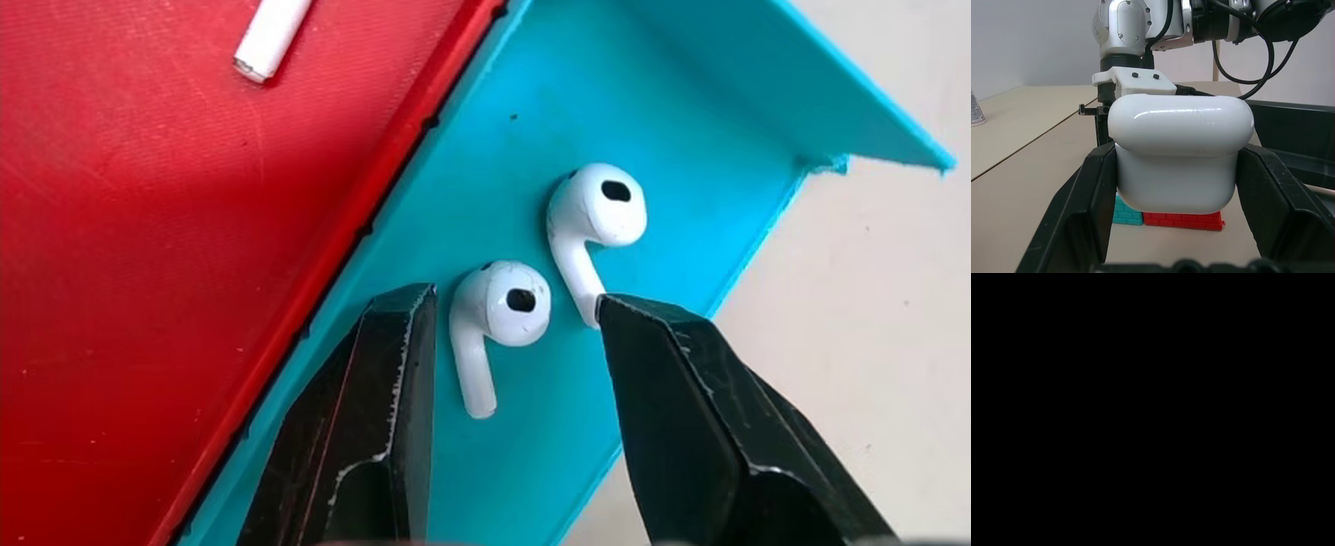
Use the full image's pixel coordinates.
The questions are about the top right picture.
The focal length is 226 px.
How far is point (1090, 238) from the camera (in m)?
0.065
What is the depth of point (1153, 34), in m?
0.240
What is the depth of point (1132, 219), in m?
0.208
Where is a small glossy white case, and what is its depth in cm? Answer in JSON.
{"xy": [1180, 153], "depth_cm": 8.1}
